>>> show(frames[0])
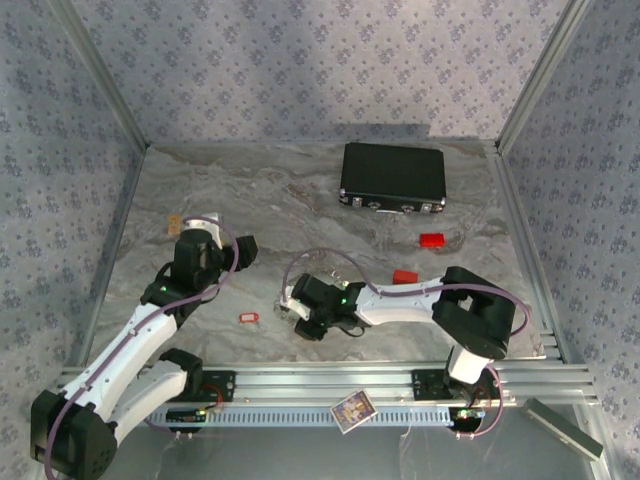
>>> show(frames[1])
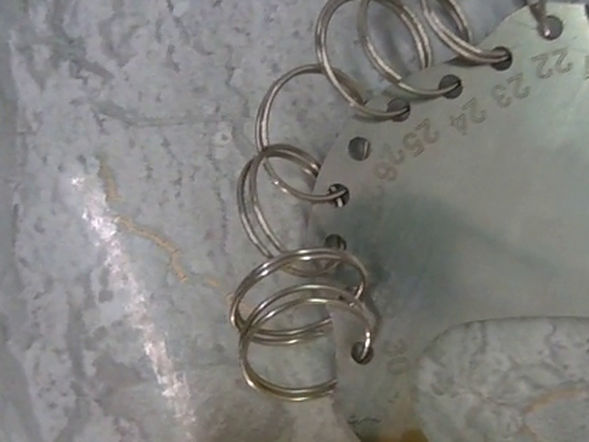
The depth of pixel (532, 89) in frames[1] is 10.0 centimeters.
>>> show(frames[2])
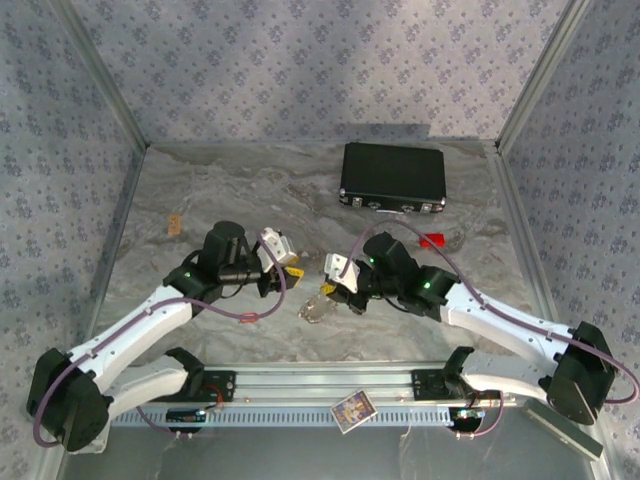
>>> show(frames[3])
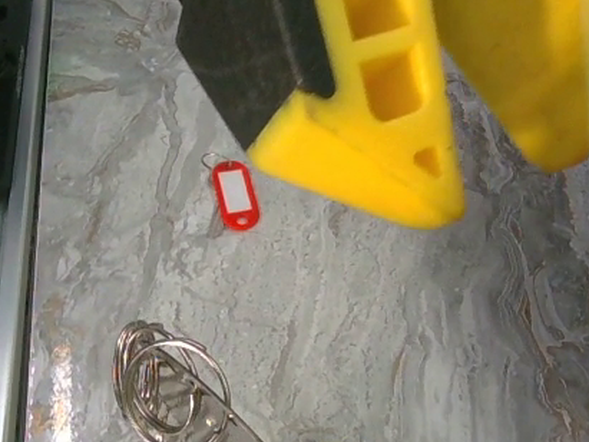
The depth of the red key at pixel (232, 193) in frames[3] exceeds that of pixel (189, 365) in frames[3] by 5.6 centimeters.
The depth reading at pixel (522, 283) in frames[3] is 30.9 centimeters.
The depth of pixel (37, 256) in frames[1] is 11.1 centimeters.
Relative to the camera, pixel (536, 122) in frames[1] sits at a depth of 9.9 centimeters.
